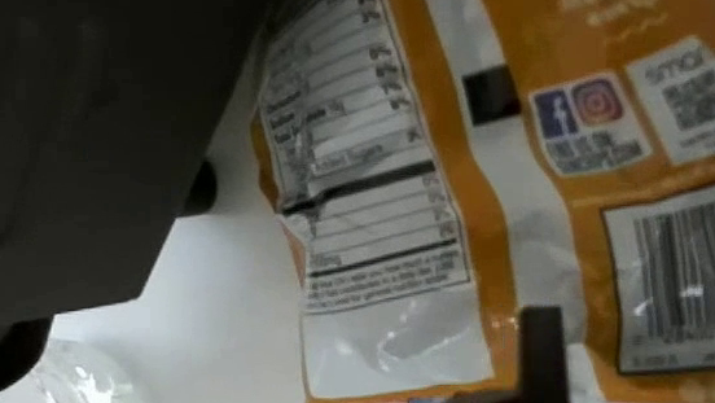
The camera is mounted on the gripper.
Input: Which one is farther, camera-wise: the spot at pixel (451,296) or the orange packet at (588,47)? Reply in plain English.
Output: The spot at pixel (451,296) is further away.
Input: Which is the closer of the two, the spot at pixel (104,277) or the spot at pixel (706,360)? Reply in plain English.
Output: Pretty sure it's the spot at pixel (706,360).
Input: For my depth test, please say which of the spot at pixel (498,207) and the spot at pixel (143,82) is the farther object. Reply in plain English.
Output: The spot at pixel (143,82) is the more distant one.
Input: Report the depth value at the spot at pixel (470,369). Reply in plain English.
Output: I'd say 19.2 cm.
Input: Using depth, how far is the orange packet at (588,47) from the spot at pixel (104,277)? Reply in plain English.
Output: ~14.2 cm
